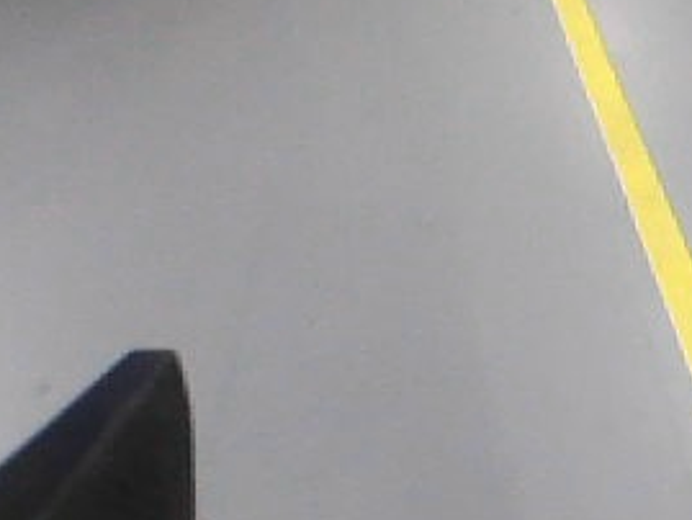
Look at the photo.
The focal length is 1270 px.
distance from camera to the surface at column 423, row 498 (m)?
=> 1.17
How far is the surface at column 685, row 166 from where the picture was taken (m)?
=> 1.73
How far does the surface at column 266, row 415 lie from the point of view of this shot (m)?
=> 1.26
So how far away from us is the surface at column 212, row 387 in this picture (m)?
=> 1.29
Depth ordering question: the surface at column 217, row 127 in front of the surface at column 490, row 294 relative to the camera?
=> no
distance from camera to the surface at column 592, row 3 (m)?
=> 2.07
